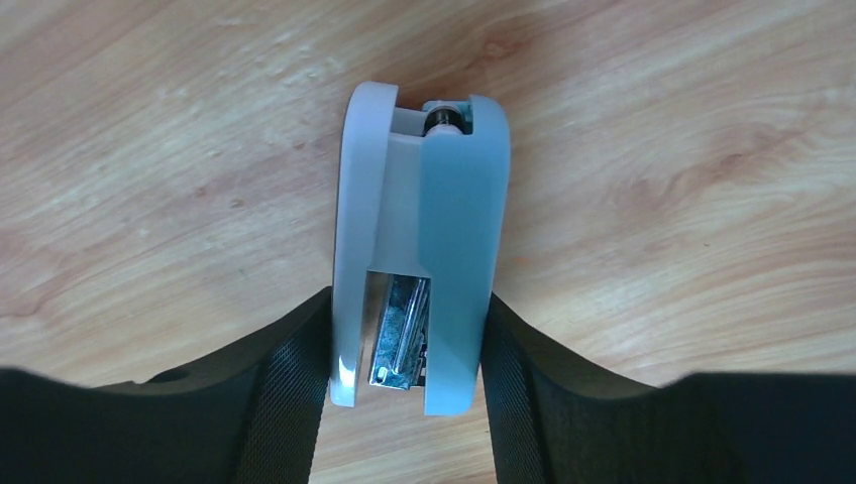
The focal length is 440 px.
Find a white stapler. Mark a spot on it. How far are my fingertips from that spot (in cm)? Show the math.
Where the fingertips would meet: at (406, 296), depth ≈ 14.9 cm
White stapler: at (426, 158), depth ≈ 9.9 cm
Forward = object depth - fingertip depth = 9.9 - 14.9 = -5.0 cm
Right of the fingertips ≈ 0.6 cm
Down from the fingertips ≈ -3.8 cm
Distance = √(forward² + right² + down²) = √((-5.0)² + 0.6² + (-3.8)²) = 6.3 cm
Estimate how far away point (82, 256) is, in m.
0.15
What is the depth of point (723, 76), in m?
0.10
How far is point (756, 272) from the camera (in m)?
0.14
